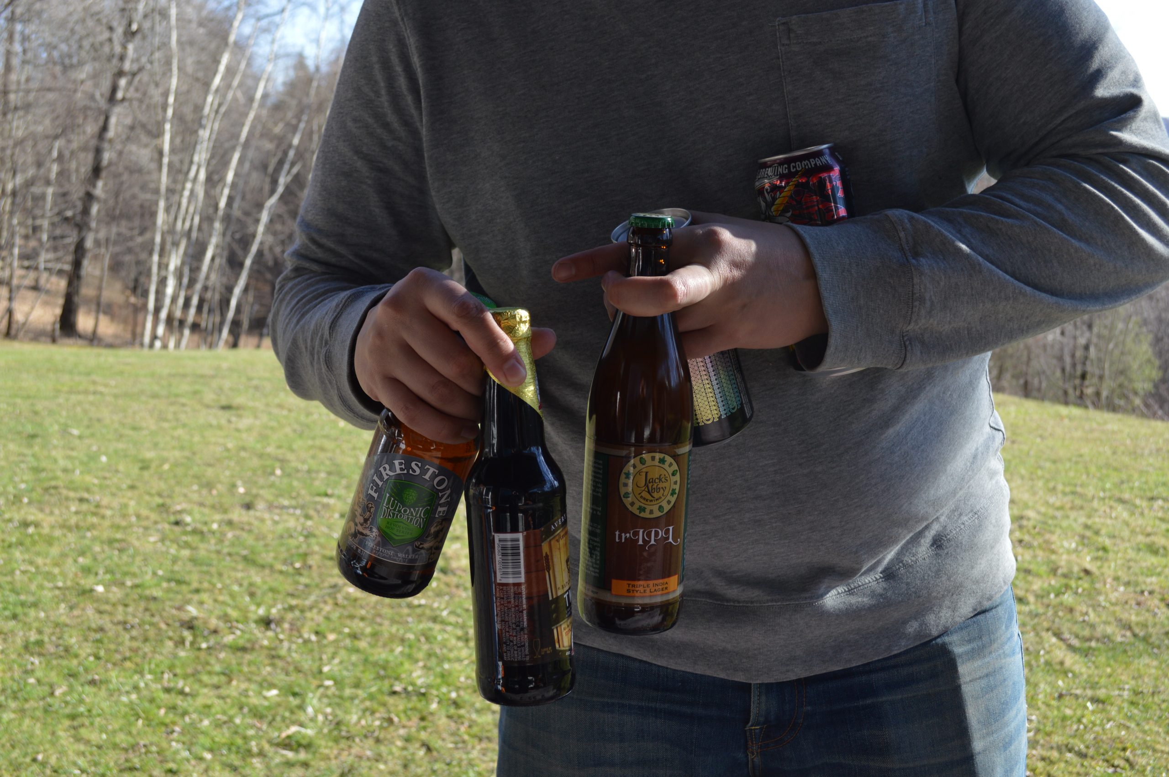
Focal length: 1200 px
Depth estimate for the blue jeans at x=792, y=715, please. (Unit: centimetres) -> The distance between the lens and the blue jeans at x=792, y=715 is 86.5 centimetres.
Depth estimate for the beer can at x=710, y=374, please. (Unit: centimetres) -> The distance between the lens and the beer can at x=710, y=374 is 75.0 centimetres.
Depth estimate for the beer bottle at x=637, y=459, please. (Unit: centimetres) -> The distance between the lens and the beer bottle at x=637, y=459 is 70.6 centimetres.
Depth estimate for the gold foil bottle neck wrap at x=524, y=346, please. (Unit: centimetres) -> The distance between the lens and the gold foil bottle neck wrap at x=524, y=346 is 72.0 centimetres.
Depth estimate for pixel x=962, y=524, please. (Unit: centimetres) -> The distance between the lens and pixel x=962, y=524 is 88.2 centimetres.
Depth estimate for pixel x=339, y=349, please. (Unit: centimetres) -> The distance between the lens and pixel x=339, y=349 is 78.8 centimetres.
